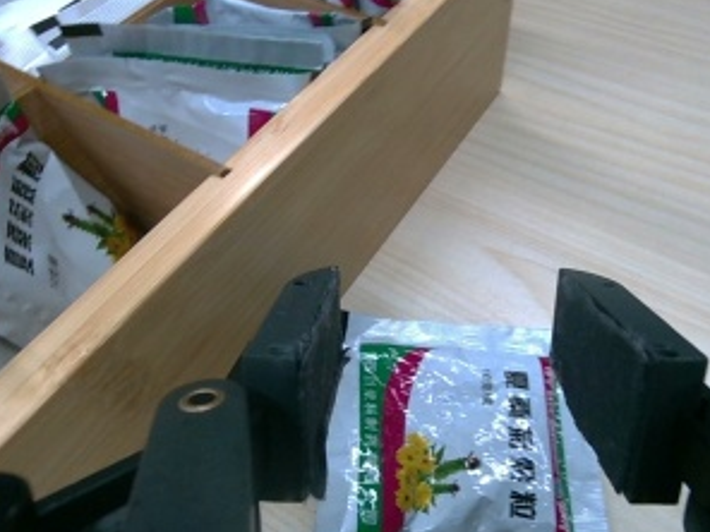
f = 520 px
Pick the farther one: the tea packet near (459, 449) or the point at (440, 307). I think the point at (440, 307).
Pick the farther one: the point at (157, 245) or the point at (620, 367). I think the point at (157, 245).
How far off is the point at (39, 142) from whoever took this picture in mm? 157 mm from the camera.
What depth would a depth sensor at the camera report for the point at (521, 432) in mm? That's 145 mm.
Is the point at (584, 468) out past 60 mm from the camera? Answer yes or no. yes
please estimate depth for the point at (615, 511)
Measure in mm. Its depth is about 139 mm.
